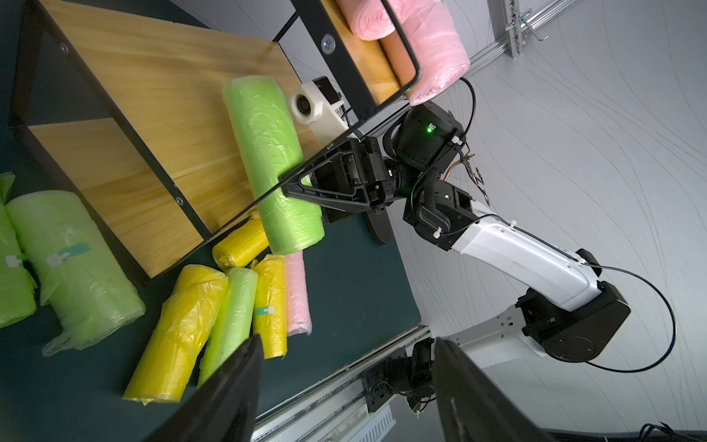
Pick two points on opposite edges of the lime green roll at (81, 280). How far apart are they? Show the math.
True size ~ 14.3 cm
Opposite edges: (59, 190), (96, 342)
Apparent size = sqrt((96 - 59)**2 + (342 - 190)**2) = 156 px
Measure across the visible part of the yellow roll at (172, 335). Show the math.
True size ~ 5.3 cm
Opposite edges: (155, 328), (201, 348)
Apparent size = sqrt((201 - 155)**2 + (348 - 328)**2) = 50 px
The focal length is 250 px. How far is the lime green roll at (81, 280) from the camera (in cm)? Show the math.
Distance = focal length * true size / apparent size = 250 * 14.3 / 156 = 22.9 cm
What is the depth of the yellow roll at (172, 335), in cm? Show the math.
Distance = focal length * true size / apparent size = 250 * 5.3 / 50 = 26.5 cm
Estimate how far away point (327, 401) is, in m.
0.434
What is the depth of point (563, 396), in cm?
63.4
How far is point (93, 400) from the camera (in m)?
0.238
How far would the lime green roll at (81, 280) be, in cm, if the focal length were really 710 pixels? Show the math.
Distance = focal length * true size / apparent size = 710 * 14.3 / 156 = 65.1 cm
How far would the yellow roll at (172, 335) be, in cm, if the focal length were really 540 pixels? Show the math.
Distance = focal length * true size / apparent size = 540 * 5.3 / 50 = 57.2 cm
